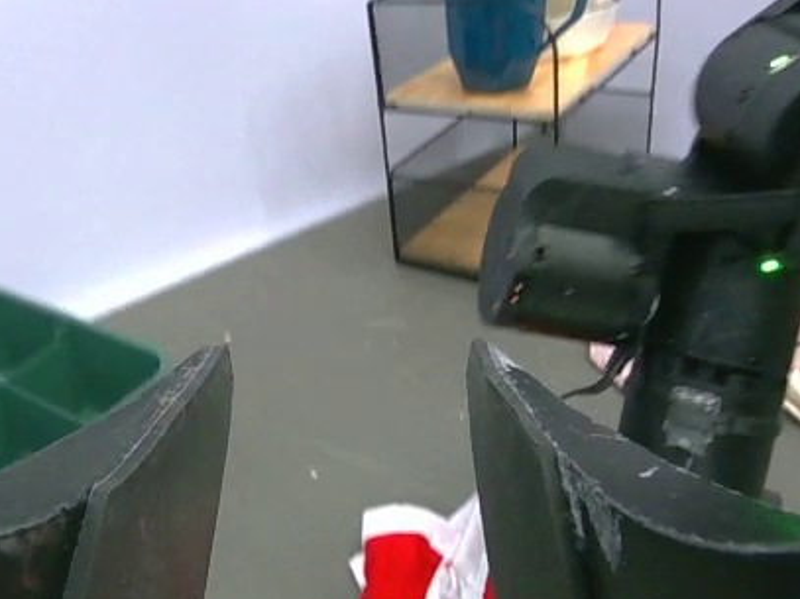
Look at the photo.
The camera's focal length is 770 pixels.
(1) What's the fingertip-to-target distance if the target is the red cloth seen at 401,562? (Unit: m)
Solution: 0.288
